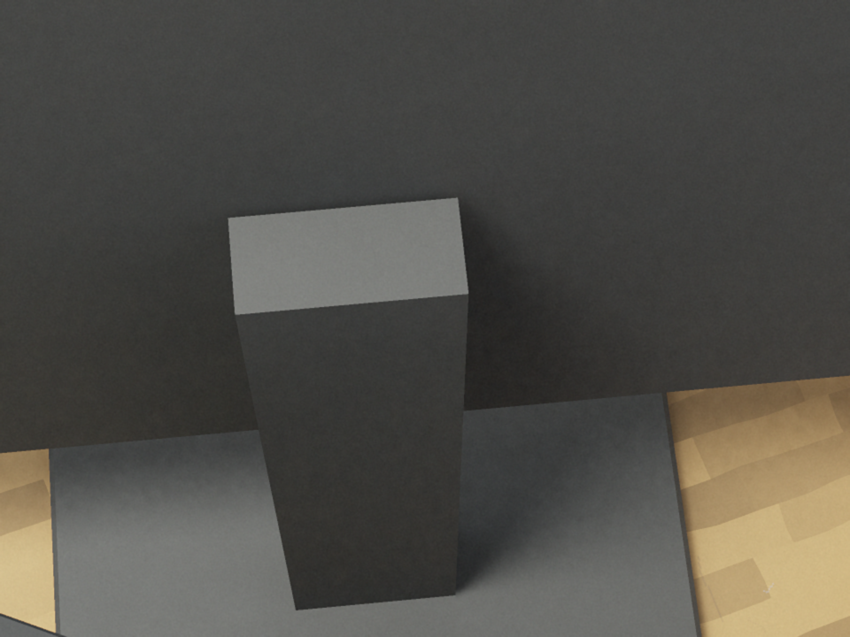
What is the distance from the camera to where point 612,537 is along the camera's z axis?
0.801 meters

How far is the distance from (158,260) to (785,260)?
167 mm

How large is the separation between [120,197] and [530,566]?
0.994 feet

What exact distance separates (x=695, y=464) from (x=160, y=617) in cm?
19.6

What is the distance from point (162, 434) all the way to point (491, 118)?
21.3 centimetres

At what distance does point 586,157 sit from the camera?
54.2 centimetres

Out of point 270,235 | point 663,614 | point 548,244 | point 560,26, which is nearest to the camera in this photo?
point 560,26

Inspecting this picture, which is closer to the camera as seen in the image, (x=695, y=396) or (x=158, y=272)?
(x=158, y=272)

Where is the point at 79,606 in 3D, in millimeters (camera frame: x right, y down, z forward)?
(-119, 99, 792)

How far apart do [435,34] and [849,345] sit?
242 mm

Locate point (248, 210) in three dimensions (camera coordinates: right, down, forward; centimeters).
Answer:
(-4.2, -2.6, 55.1)

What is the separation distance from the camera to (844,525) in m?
0.813

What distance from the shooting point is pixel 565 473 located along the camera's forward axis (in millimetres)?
810

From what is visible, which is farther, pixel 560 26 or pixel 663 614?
pixel 663 614

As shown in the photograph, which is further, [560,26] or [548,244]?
[548,244]

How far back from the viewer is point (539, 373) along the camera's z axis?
0.675 m

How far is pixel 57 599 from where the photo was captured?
79.3cm

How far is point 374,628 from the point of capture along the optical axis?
0.789 m

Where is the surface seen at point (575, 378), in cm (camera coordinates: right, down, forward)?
(4.4, 1.8, 68.1)

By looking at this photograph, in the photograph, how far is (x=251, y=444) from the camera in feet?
2.670

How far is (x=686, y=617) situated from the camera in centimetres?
79.0

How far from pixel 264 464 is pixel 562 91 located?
1.082ft

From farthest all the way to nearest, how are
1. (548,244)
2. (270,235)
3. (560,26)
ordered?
(548,244) > (270,235) > (560,26)
